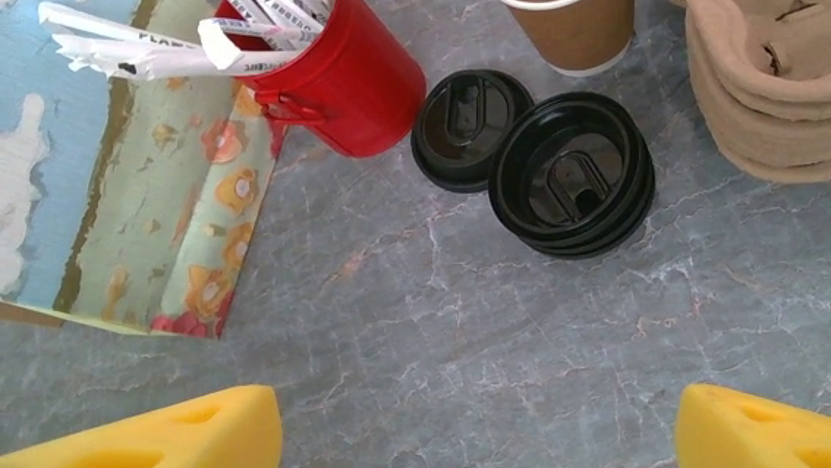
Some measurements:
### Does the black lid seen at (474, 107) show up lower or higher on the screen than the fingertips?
The black lid seen at (474, 107) is higher in the camera image.

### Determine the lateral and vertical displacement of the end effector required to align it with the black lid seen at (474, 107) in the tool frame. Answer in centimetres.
Go 0.1 cm left and 4.3 cm down.

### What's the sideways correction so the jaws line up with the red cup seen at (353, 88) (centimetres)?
Best guess: 7.6 cm left.

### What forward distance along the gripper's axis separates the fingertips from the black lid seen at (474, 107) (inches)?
Around 11.8 in to go.

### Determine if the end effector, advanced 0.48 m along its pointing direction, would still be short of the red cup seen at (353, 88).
no

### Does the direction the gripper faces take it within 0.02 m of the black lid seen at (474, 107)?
no

